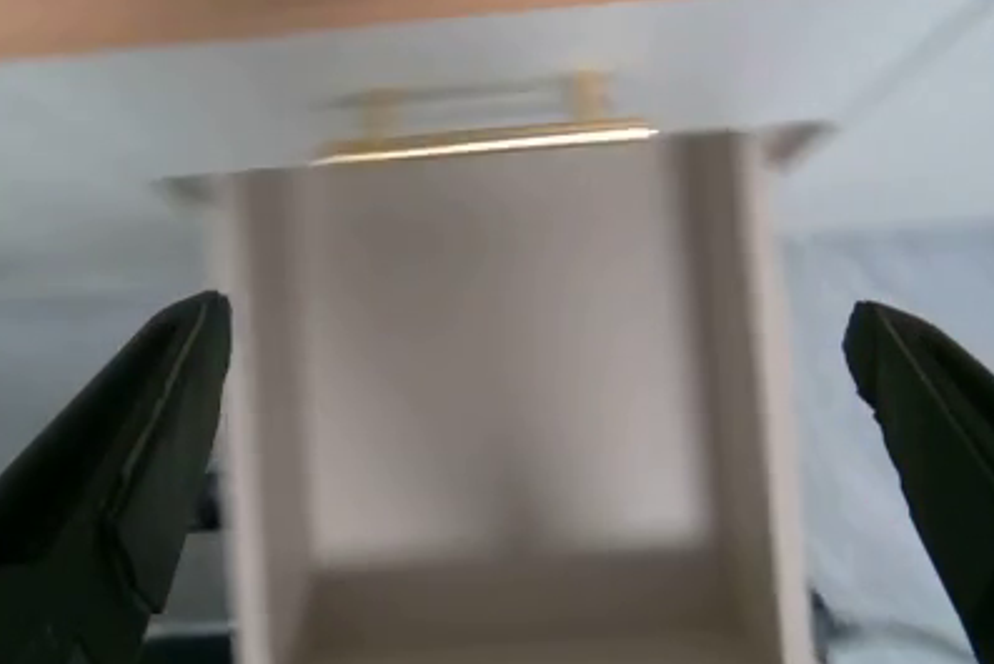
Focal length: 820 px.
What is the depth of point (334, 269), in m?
0.627
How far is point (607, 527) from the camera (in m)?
0.634
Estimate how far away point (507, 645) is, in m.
0.625
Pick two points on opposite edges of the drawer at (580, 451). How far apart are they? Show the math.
Actual span ≈ 33.6 cm
Endpoints: (232, 462), (793, 445)
Span in pixels = sqrt((793 - 232)^2 + (462 - 445)^2) = 561 px
